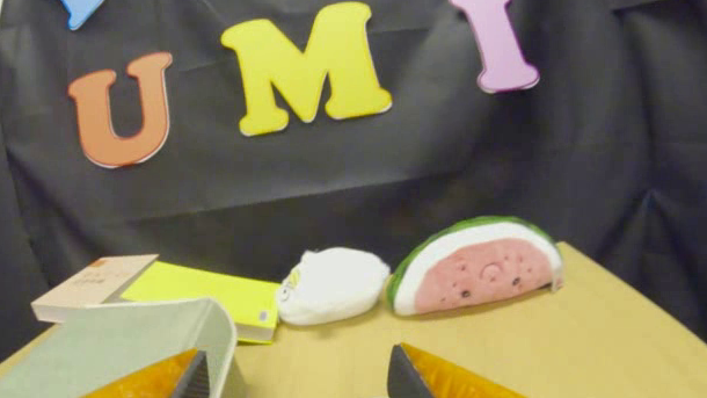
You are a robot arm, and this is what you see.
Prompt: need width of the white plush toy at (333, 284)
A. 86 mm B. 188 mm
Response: B. 188 mm

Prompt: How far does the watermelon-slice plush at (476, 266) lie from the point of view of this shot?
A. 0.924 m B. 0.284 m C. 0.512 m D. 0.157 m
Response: C. 0.512 m

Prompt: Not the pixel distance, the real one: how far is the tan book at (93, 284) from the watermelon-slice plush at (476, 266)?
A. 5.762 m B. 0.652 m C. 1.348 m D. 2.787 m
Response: B. 0.652 m

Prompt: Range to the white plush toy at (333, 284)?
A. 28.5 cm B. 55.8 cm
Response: B. 55.8 cm

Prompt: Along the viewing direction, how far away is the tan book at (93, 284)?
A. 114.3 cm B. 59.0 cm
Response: B. 59.0 cm

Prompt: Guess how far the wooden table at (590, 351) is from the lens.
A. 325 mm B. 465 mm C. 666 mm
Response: A. 325 mm

